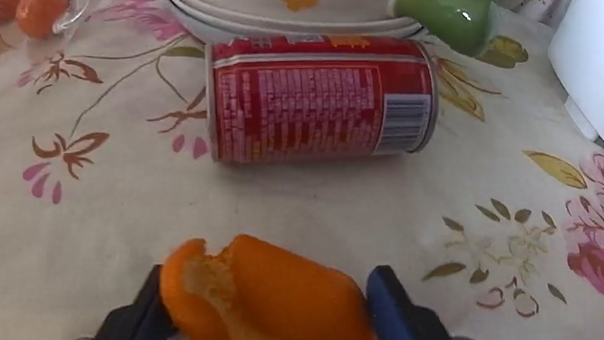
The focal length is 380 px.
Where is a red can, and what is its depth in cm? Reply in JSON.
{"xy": [321, 100], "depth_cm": 12.6}
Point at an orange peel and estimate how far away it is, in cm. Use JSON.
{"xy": [272, 315], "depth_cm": 9.6}
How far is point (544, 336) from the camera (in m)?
0.116
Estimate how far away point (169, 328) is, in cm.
10.3
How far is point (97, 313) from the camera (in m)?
0.111
